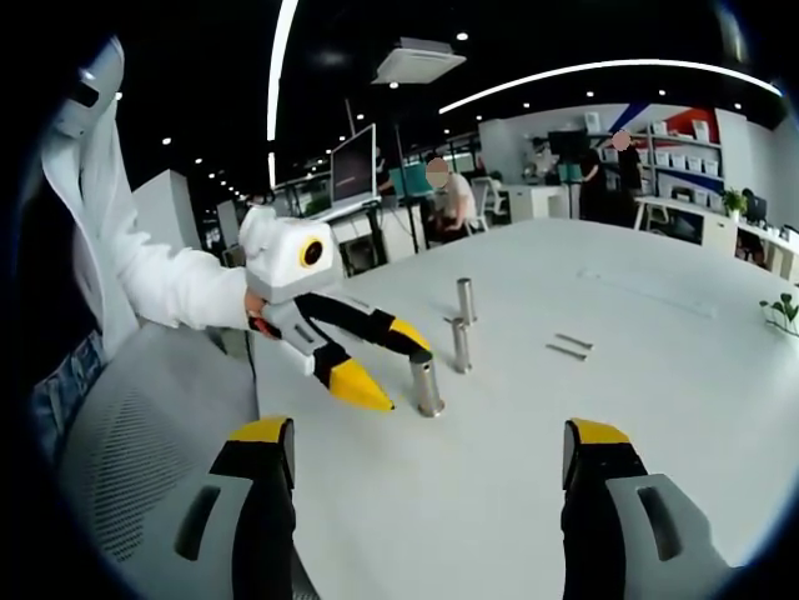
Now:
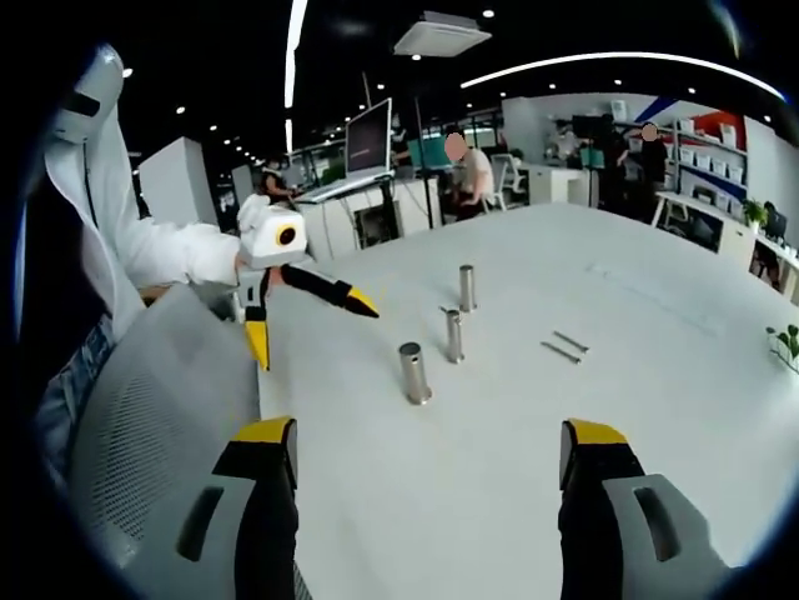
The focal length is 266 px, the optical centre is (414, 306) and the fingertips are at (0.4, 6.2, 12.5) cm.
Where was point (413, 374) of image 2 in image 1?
[425, 383]
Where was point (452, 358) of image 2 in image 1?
[460, 368]
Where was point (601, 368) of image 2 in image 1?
[605, 362]
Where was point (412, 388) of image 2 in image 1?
[423, 398]
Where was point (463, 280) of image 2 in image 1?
[462, 293]
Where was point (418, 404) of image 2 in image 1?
[431, 416]
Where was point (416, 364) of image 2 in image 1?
[427, 372]
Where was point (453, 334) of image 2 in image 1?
[460, 344]
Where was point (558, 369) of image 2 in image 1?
[564, 368]
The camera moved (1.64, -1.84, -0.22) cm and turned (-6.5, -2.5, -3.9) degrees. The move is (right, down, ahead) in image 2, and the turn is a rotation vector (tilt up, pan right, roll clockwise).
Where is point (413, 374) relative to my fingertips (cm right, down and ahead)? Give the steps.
Match in image 1: (425, 383)
Lens distortion: small
Without the rotation = (425, 383) rotated by (6.5, 2.5, 3.9) degrees = (432, 352)
Disparity in y = 352 - 374 = -22 px
Pixels from centre = 352 - 306 = 46 px
Depth = (focal length * move down - pixels from centre * move ahead) / disparity = (266 * (-1.84) - 46 * (-0.22)) / (-22) = (-489.44 - (-10.12)) / (-22) = -479.32 / (-22) = 21.8 cm
Right of the camera = (x - centre x) * depth / focal length = (413 - 414) * 21.8 / 266 = -0.1 cm
Down from the camera = (y - centre y) * depth / focal length = (374 - 306) * 21.8 / 266 = 5.6 cm
From the fingertips = (right, down, depth) - fingertips = (-0.1, 5.6, 21.8) - (0.4, 6.2, 12.5) = (-0.5, -0.6, 9.3) cm
Would closing now pinch that exact spot? no
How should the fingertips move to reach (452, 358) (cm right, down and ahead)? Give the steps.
Match in image 1: (460, 368)
Lens distortion: small
Without the rotation = (460, 368) rotated by (6.5, 2.5, 3.9) degrees = (468, 341)
Disparity in y = 341 - 358 = -17 px
Pixels from centre = 341 - 306 = 35 px
Depth = (focal length * move down - pixels from centre * move ahead) / disparity = (266 * (-1.84) - 35 * (-0.22)) / (-17) = (-489.44 - (-7.7)) / (-17) = -481.74 / (-17) = 28.3 cm
Right of the camera = (x - centre x) * depth / focal length = (452 - 414) * 28.3 / 266 = 4.0 cm
Down from the camera = (y - centre y) * depth / focal length = (358 - 306) * 28.3 / 266 = 5.5 cm
From the fingertips = (right, down, depth) - fingertips = (4.0, 5.5, 28.3) - (0.4, 6.2, 12.5) = (3.6, -0.7, 15.8) cm
Would closing now pinch that exact spot? no
